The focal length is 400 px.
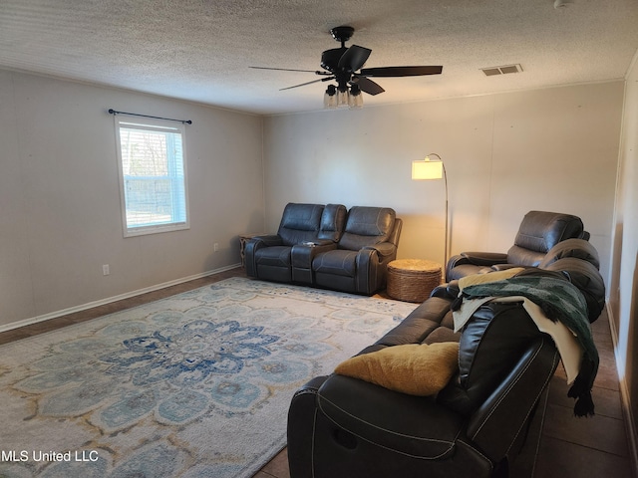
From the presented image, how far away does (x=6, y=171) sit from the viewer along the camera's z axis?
371cm

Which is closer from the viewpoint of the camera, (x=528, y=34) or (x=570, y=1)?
(x=570, y=1)

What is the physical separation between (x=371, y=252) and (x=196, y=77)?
2680 mm

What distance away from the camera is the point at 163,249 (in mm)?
5258

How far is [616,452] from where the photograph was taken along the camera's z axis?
2.02 meters

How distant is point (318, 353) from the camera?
3201mm

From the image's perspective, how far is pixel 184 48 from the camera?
3164mm

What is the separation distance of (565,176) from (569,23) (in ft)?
7.75

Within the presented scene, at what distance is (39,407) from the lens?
246 cm

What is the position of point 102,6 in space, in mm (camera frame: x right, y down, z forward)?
(-1278, -1372, 2373)

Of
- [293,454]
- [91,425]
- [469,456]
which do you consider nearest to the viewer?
[469,456]

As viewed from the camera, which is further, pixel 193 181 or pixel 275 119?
pixel 275 119

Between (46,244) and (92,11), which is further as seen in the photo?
(46,244)

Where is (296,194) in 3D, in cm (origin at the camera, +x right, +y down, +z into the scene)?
(-37, -73, 662)

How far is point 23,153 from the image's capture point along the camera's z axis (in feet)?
12.6

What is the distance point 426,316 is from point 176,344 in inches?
81.5

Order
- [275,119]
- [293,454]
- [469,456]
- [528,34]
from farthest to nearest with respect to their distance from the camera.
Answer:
[275,119]
[528,34]
[293,454]
[469,456]

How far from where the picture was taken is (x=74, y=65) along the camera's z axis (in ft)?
11.9

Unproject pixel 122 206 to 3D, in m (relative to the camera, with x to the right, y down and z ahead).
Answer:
(-2.31, -0.38, 4.72)

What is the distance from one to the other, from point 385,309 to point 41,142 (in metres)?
3.85

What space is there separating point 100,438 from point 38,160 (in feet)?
9.86

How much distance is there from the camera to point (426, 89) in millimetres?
4691

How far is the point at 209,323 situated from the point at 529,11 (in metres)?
3.52
